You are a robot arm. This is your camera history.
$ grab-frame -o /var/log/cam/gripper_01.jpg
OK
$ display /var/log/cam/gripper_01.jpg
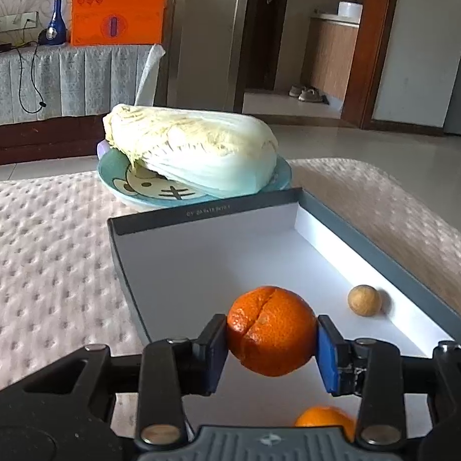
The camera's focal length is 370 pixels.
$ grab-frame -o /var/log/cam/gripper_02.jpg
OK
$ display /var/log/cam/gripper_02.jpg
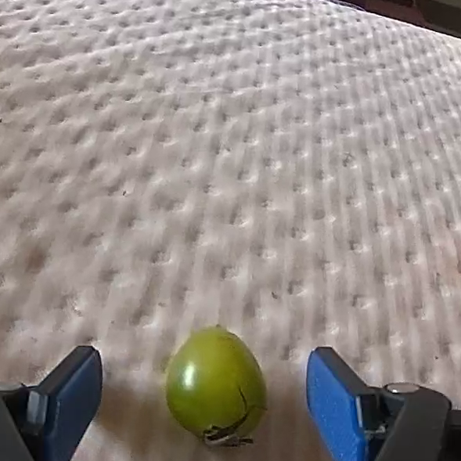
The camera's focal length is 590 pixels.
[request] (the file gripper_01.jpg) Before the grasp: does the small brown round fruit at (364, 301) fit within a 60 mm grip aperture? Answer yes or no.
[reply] Yes
